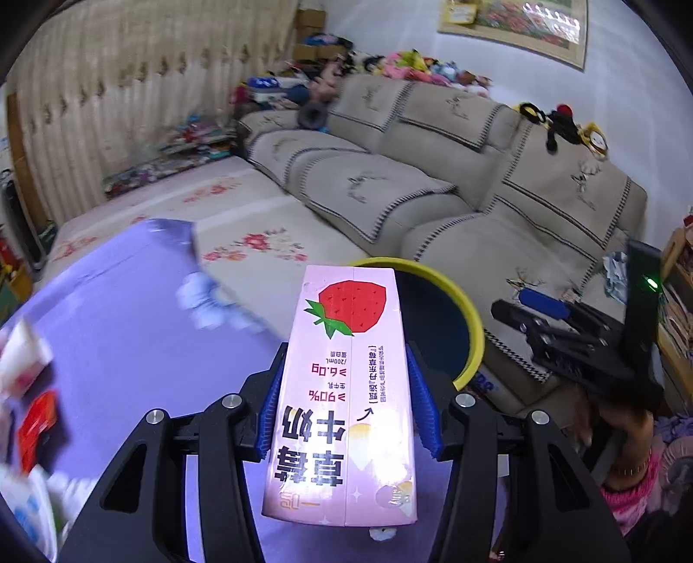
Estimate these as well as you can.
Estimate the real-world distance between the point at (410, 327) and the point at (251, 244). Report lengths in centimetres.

94.6 centimeters.

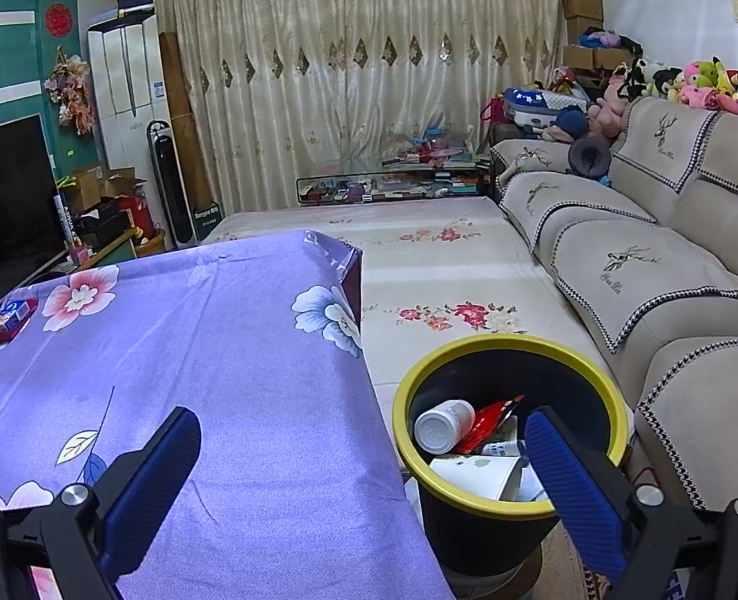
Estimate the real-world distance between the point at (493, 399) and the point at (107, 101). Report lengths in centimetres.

281.4 centimeters.

